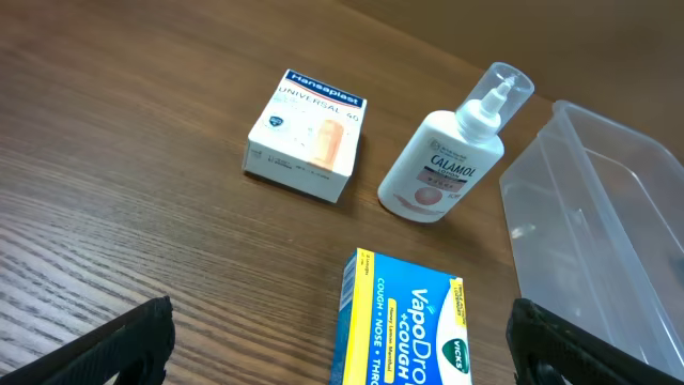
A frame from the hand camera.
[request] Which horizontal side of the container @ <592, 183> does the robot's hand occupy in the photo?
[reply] left
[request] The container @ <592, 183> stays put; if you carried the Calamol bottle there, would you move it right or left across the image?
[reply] right
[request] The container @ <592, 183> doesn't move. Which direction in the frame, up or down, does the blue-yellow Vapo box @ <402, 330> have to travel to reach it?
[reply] up
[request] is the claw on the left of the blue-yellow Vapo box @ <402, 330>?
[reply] yes
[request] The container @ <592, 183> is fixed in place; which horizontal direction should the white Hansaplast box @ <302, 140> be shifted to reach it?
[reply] right
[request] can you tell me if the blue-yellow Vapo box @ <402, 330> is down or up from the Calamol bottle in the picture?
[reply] down
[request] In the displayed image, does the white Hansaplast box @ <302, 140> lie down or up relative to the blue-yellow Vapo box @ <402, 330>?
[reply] up
